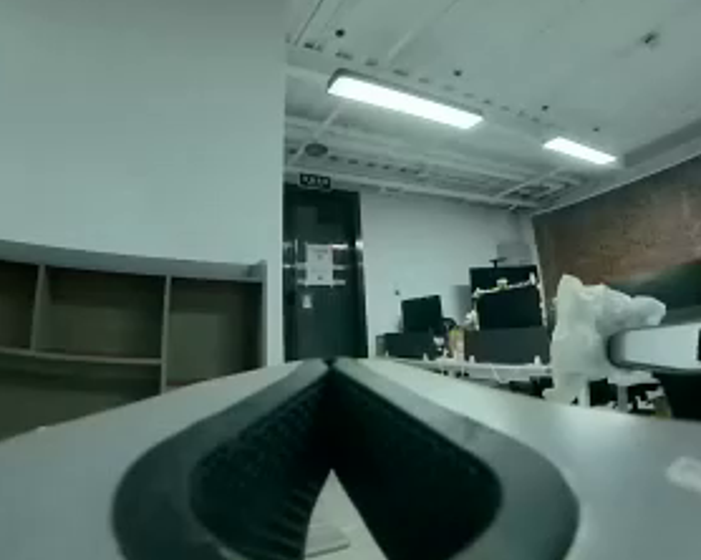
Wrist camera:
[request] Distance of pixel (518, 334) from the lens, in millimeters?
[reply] 2720 mm
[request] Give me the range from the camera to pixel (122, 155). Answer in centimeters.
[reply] 98.3 cm
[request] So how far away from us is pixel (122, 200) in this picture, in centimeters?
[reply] 97.8 cm
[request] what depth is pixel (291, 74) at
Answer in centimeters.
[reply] 218.2 cm
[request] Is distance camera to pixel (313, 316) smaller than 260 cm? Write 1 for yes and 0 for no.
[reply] 0
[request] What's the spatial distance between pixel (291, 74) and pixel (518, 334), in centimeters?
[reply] 239.8 cm
